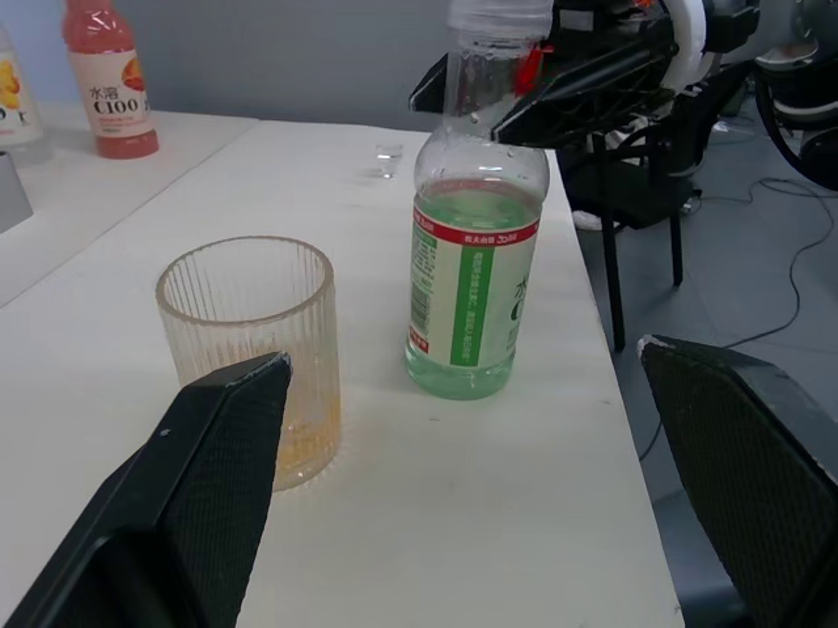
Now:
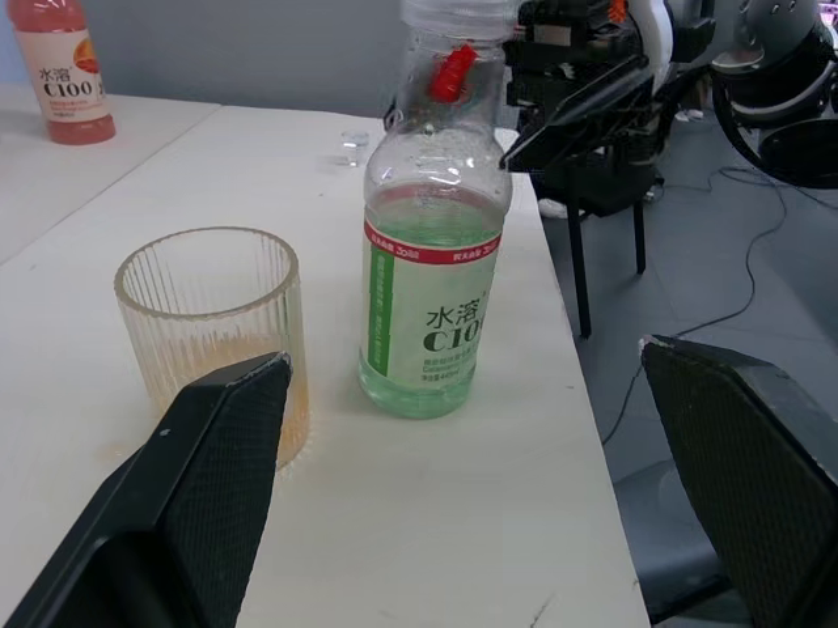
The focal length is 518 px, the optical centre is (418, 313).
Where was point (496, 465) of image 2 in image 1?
[530, 479]
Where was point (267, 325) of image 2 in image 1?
[302, 332]
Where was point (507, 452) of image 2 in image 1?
[541, 466]
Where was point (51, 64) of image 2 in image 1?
[101, 83]
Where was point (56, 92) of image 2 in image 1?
[105, 109]
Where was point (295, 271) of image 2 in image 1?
[330, 280]
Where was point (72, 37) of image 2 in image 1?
[121, 57]
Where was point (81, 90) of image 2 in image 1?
[128, 107]
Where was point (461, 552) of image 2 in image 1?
[493, 568]
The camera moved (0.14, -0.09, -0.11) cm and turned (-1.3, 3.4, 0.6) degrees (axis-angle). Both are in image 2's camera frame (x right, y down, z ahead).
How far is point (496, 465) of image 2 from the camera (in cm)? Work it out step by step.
Match in image 1: (530, 479)
Lens distortion: small
Without the rotation = (530, 479) rotated by (1.3, -3.4, -0.6) degrees = (499, 463)
Shift in x = 499 - 496 = 3 px, too small to triangulate
Depth by eye ≈ 25.0 cm
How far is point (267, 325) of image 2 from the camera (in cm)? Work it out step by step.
Match in image 1: (302, 332)
Lens distortion: small
Without the rotation = (302, 332) rotated by (1.3, -3.4, -0.6) degrees = (269, 322)
Shift in y = 322 - 325 = -3 px, too small to triangulate
Depth by eye ≈ 19.5 cm
